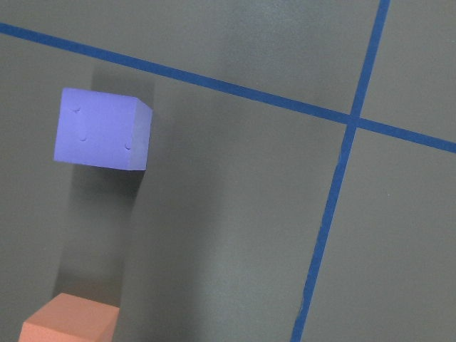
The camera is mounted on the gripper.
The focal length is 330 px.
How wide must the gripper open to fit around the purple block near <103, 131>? Maybe 7.8 centimeters.
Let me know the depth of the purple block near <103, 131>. About 26.8 centimeters from the camera.
